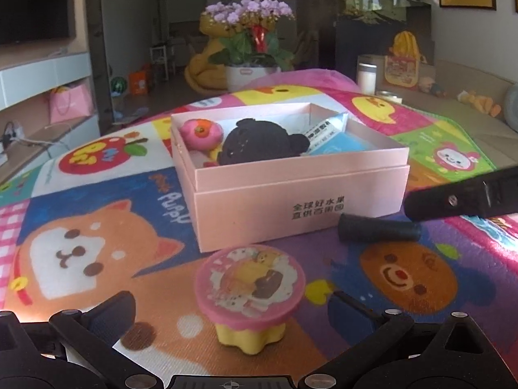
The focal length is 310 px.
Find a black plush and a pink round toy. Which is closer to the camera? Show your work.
Black plush: at (255, 140), depth ≈ 24.3 cm
Pink round toy: at (248, 289), depth ≈ 14.2 cm
Comparison: 14.2 < 24.3
Answer: pink round toy
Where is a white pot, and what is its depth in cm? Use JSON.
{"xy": [239, 76], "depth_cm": 122.1}
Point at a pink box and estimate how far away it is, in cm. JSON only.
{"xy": [237, 205], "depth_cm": 21.5}
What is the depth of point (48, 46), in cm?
156.4
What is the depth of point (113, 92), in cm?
257.7
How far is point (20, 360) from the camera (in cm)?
5.8
